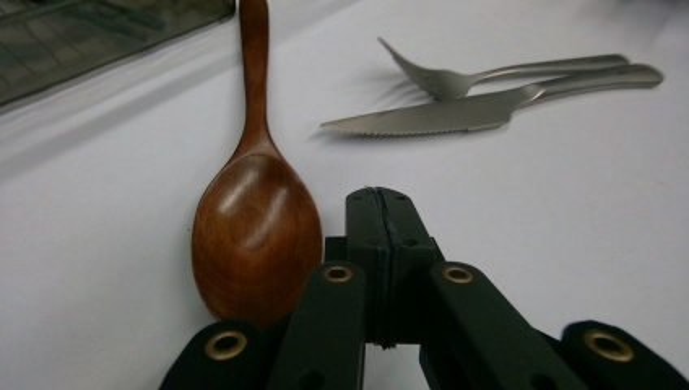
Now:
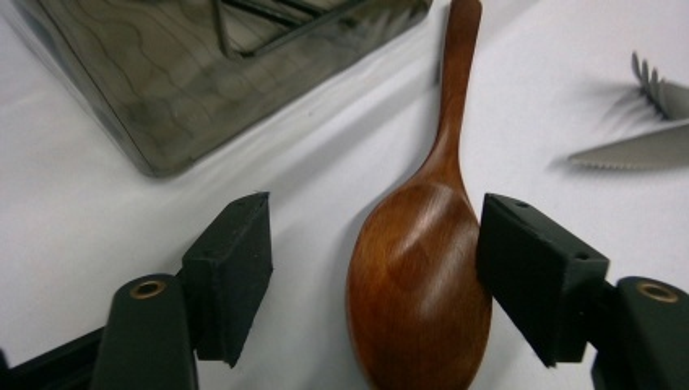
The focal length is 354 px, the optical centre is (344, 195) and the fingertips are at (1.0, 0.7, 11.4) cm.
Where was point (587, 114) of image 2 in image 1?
[364, 94]
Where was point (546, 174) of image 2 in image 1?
[307, 142]
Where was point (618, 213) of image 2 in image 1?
[366, 173]
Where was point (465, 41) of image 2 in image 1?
[260, 37]
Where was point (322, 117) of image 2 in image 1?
[102, 97]
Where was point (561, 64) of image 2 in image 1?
[353, 54]
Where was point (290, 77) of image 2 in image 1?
[69, 59]
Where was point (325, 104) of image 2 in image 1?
[108, 87]
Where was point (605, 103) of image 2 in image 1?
[385, 86]
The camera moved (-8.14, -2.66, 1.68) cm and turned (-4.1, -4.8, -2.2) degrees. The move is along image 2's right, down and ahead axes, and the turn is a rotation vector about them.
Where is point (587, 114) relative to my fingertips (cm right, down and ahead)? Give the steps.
In image 1: (364, 94)
Lens distortion: small
Corrected for the turn = (364, 94) rotated by (4.1, 4.8, 2.2) degrees = (399, 66)
Parallax in x = 399 - 587 = -188 px
Pixels from centre = 399 - 344 = 55 px
Depth = (focal length * move right - pixels from centre * move ahead) / parallax = (354 * (-8.14) - 55 * 1.68) / (-188) = (-2881.56 - 92.4) / (-188) = -2973.96 / (-188) = 15.8 cm
Right of the camera = (x - centre x) * depth / focal length = (587 - 344) * 15.8 / 354 = 10.8 cm
Down from the camera = (y - centre y) * depth / focal length = (114 - 195) * 15.8 / 354 = -3.6 cm
From the fingertips = (right, down, depth) - fingertips = (10.8, -3.6, 15.8) - (1.0, 0.7, 11.4) = (9.8, -4.3, 4.4) cm
If I closed now, would that point be between the fingertips? no
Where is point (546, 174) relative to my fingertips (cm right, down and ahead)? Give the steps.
In image 1: (307, 142)
Lens distortion: small
Corrected for the turn = (307, 142) rotated by (4.1, 4.8, 2.2) degrees = (339, 115)
Parallax in x = 339 - 546 = -207 px
Pixels from centre = 339 - 344 = -5 px
Depth = (focal length * move right - pixels from centre * move ahead) / parallax = (354 * (-8.14) - (-5) * 1.68) / (-207) = (-2881.56 - (-8.4)) / (-207) = -2873.16 / (-207) = 13.9 cm
Right of the camera = (x - centre x) * depth / focal length = (546 - 344) * 13.9 / 354 = 7.9 cm
Down from the camera = (y - centre y) * depth / focal length = (174 - 195) * 13.9 / 354 = -0.8 cm
From the fingertips = (right, down, depth) - fingertips = (7.9, -0.8, 13.9) - (1.0, 0.7, 11.4) = (6.9, -1.5, 2.5) cm
If I closed now, would that point be between the fingertips? no
